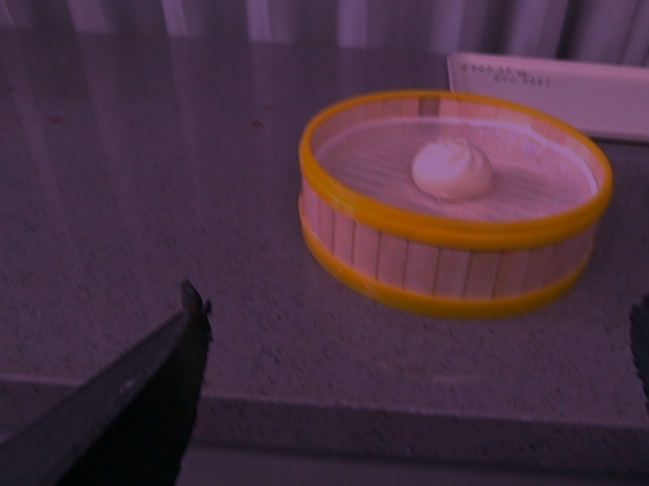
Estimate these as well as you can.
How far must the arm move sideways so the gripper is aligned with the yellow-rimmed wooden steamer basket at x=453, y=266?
Right: 3.7 cm
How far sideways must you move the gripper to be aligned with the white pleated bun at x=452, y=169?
Right: 4.8 cm
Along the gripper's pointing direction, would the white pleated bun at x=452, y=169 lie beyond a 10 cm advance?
Yes
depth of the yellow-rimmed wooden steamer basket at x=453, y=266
Around 28.0 cm
